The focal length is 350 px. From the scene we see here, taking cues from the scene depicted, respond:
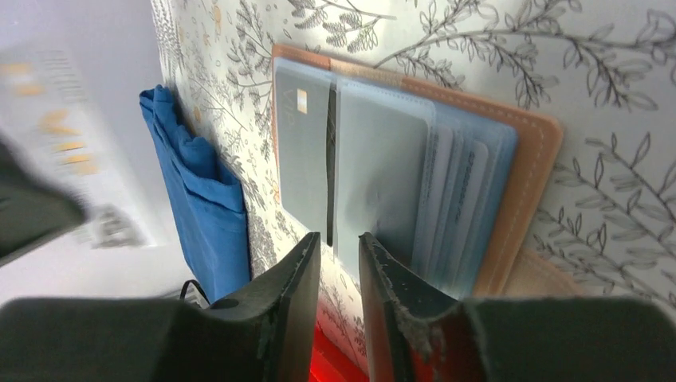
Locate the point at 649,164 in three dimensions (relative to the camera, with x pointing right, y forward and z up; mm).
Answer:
(70, 77, 7)

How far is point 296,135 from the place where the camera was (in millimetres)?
183

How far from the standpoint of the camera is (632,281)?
0.283ft

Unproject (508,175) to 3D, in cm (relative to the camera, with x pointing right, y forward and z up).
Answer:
(5.0, 10.2, 0.6)

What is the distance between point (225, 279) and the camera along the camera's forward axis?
36.6cm

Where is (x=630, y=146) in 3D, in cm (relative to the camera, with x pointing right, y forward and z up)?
(6.7, 7.9, 1.1)

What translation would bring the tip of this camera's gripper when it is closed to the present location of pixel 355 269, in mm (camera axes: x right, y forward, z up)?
(8, 21, -19)

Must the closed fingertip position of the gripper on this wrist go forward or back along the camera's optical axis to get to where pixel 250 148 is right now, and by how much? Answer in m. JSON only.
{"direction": "forward", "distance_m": 0.126}

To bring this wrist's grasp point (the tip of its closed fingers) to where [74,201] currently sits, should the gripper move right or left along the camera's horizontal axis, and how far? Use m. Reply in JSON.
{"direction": "left", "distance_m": 0.115}

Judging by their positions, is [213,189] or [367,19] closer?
[367,19]

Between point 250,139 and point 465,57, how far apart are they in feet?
0.643

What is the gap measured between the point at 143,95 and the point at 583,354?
545 mm

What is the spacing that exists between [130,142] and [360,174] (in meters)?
0.529

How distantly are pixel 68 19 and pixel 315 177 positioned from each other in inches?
17.35

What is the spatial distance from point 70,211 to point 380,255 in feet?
0.440

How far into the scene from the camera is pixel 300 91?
169 mm

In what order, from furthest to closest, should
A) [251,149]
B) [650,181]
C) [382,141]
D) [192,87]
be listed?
[192,87] → [251,149] → [382,141] → [650,181]

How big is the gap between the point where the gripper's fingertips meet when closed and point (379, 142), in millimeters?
44

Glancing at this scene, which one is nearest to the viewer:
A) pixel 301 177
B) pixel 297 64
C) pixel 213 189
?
pixel 297 64

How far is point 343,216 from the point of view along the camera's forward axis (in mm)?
167

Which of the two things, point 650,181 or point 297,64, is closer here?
point 650,181

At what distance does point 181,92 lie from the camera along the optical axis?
41.0cm

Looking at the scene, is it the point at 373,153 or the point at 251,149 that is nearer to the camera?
the point at 373,153

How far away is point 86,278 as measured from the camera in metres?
0.643

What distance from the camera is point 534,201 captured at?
9.9cm

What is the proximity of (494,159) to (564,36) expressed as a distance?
0.035 meters

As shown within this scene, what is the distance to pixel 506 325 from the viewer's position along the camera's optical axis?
0.031 m
